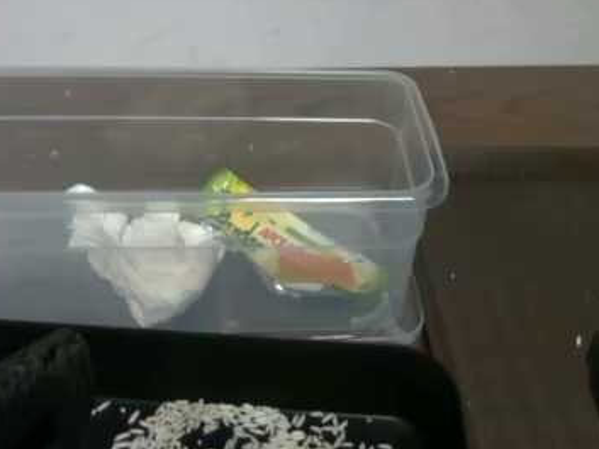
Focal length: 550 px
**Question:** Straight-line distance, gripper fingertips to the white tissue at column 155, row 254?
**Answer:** roughly 184 mm

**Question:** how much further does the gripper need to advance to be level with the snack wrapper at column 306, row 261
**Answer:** roughly 146 mm

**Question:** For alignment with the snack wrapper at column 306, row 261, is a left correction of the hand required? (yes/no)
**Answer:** yes

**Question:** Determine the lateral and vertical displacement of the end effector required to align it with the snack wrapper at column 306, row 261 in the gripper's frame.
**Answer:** left: 15 mm, down: 88 mm

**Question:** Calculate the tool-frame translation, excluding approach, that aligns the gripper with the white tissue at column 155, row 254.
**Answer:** left: 85 mm, down: 81 mm

